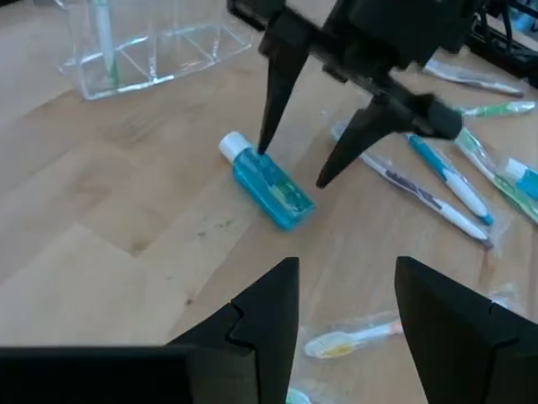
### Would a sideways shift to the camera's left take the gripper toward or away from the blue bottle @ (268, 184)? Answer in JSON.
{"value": "toward"}

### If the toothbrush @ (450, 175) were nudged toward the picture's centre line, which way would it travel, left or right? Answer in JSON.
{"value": "left"}

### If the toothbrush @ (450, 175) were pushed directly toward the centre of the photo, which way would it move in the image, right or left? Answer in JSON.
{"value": "left"}

